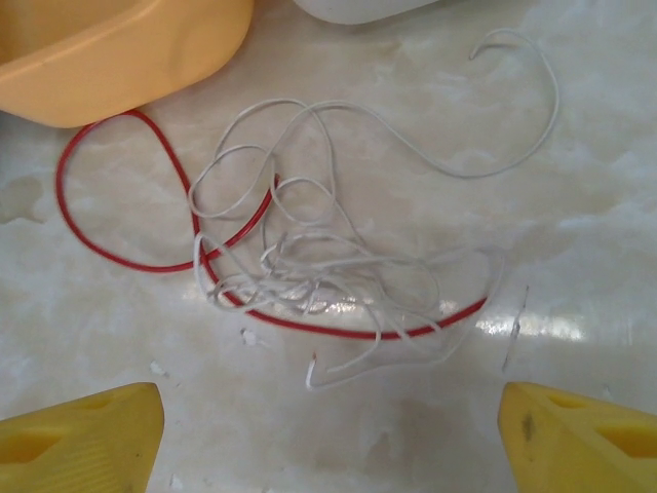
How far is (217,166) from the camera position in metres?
0.20

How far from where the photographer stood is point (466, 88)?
0.19 metres

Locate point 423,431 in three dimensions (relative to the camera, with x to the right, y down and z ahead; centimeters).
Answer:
(4.1, 7.8, 17.4)

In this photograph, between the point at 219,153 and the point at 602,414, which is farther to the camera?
the point at 219,153

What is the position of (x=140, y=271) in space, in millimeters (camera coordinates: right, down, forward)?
(-97, 11, 206)

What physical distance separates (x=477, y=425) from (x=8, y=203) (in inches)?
10.60

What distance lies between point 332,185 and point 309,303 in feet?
0.18

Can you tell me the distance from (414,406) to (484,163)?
0.11 m

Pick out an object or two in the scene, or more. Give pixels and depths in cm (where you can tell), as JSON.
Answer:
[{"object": "marble-patterned table", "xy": [575, 236], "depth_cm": 17.1}, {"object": "red strand", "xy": [60, 195]}, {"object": "pale whitish wire", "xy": [308, 282]}, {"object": "shallow orange plastic tray", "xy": [123, 51], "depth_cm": 15.6}]

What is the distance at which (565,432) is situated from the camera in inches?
2.77

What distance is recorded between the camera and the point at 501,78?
183 mm

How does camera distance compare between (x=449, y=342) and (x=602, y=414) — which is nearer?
(x=602, y=414)

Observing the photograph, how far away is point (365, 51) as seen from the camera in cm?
19.6

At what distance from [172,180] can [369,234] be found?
105mm

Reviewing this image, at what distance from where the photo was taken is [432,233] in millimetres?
182

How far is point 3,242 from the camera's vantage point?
0.732 feet

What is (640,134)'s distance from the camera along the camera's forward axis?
0.17 meters

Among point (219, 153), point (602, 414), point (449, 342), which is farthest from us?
point (219, 153)
